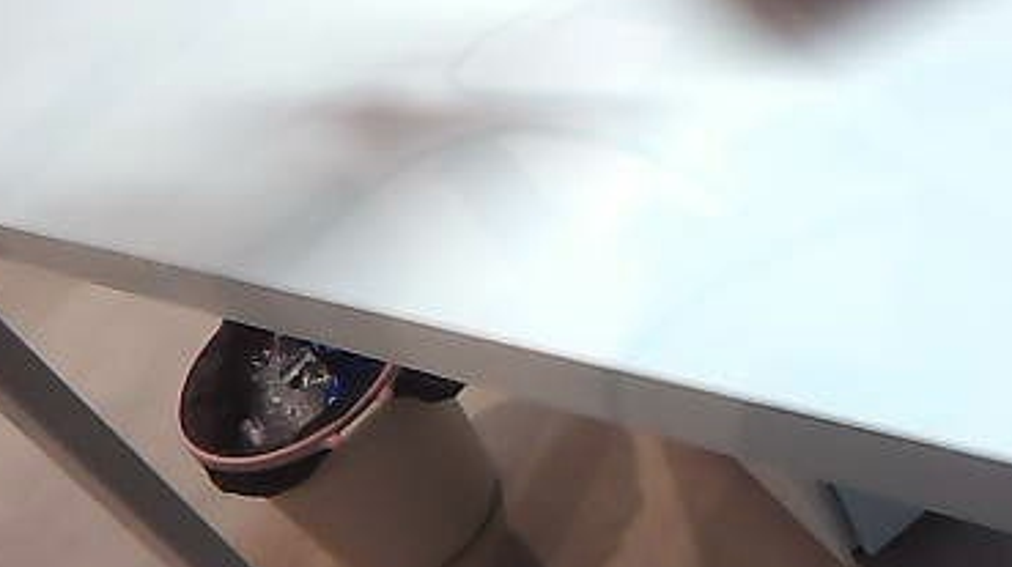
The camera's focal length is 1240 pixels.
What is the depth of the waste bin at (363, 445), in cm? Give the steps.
Real size ≈ 32.7 cm
Edge pixels: (204, 351), (480, 525)
Size in pixels = √((480 − 204)² + (525 − 351)²) = 326 px
Depth = focal length × real size / size in pixels = 1240 × 32.7 / 326 = 124.4 cm
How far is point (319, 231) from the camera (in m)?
0.377
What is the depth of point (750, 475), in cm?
121.9
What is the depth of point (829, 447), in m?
0.258
